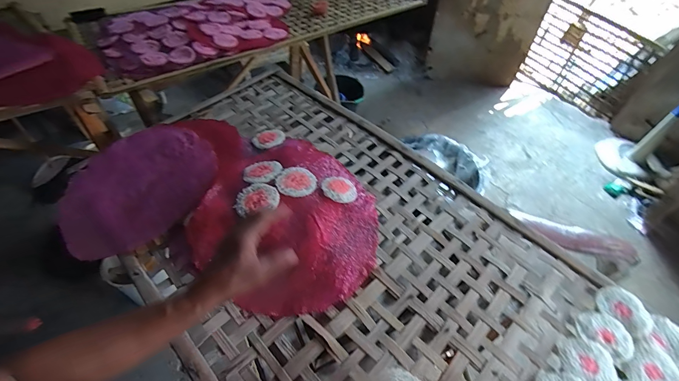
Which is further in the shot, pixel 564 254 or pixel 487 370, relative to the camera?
pixel 564 254

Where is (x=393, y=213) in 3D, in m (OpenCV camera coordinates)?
(0.108, 0.046, 0.667)

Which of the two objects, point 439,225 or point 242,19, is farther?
point 242,19

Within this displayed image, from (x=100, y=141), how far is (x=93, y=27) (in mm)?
611

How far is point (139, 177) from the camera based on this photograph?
72.8cm

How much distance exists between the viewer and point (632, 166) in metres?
1.856

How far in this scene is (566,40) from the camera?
2219 mm

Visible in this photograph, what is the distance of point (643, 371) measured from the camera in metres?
0.484

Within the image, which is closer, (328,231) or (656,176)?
(328,231)

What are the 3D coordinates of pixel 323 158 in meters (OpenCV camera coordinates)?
(-0.034, -0.070, 0.728)

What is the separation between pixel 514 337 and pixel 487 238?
0.181 meters

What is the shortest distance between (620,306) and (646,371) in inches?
3.77

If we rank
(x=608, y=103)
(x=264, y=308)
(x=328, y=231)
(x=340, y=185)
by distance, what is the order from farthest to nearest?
1. (x=608, y=103)
2. (x=340, y=185)
3. (x=328, y=231)
4. (x=264, y=308)

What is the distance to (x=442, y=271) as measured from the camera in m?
0.578

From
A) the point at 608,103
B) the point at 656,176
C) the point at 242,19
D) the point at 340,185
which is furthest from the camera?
the point at 608,103

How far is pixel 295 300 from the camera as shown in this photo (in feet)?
1.757

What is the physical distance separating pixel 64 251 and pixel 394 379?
1.684 meters

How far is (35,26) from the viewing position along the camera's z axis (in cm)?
107.2

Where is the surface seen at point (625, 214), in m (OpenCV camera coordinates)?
(1.474, 0.122, 1.704)

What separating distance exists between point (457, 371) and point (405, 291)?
133 millimetres

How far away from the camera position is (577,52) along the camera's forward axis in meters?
2.216

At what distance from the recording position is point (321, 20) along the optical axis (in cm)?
117.7

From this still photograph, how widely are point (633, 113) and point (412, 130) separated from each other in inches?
51.22
